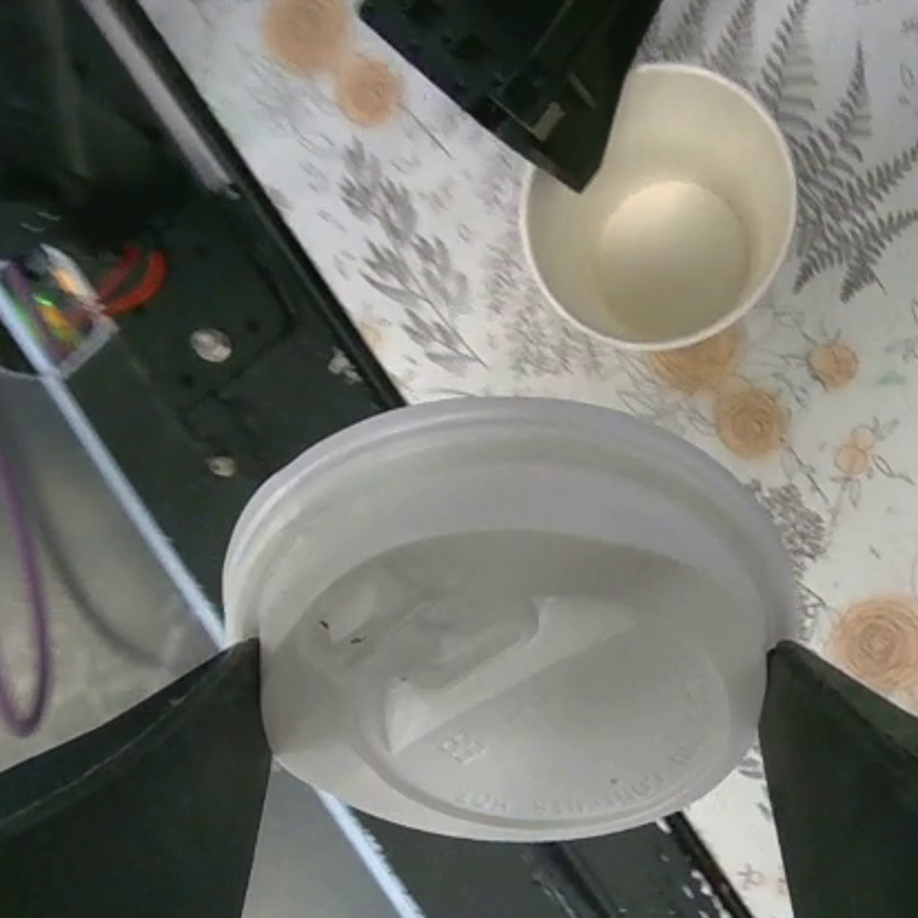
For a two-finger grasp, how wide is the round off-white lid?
84 millimeters
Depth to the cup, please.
368 millimeters
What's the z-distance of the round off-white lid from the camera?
138 millimeters
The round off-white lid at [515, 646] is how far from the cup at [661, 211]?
276 millimeters
